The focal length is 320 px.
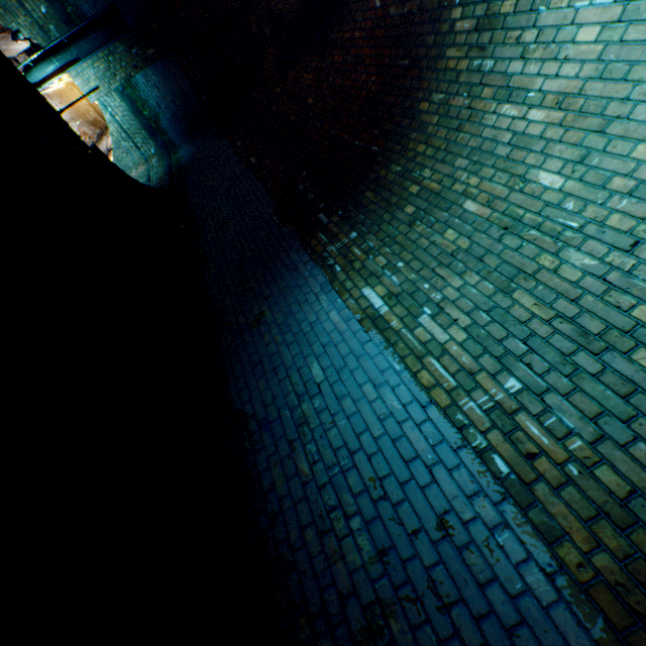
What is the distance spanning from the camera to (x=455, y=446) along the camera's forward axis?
187 centimetres

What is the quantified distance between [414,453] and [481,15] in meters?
3.62

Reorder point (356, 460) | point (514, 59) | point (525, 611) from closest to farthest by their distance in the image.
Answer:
point (525, 611) < point (356, 460) < point (514, 59)

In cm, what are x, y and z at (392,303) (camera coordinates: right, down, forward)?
(58, -16, 270)

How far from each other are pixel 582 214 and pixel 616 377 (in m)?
1.06

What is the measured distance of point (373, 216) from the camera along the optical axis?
136 inches

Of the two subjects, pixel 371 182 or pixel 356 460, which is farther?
pixel 371 182

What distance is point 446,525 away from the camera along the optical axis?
1671 millimetres

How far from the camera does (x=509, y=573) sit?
57.9 inches

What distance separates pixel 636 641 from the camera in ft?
4.00

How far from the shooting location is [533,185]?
2355 millimetres

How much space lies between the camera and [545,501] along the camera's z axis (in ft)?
5.12

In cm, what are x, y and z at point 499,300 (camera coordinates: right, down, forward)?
(122, -16, 223)

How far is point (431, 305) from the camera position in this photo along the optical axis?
250cm

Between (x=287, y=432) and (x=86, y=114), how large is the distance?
31851 millimetres

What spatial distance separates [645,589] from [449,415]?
99 centimetres

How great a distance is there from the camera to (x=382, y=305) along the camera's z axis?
8.96 ft

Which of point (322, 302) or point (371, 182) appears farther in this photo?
point (371, 182)

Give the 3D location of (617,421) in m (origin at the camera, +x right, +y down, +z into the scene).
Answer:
(1.45, 0.49, 1.59)

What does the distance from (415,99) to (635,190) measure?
2.49 meters

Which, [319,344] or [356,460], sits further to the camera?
[319,344]

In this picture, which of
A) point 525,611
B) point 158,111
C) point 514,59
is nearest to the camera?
point 525,611

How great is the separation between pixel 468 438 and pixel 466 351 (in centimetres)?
57
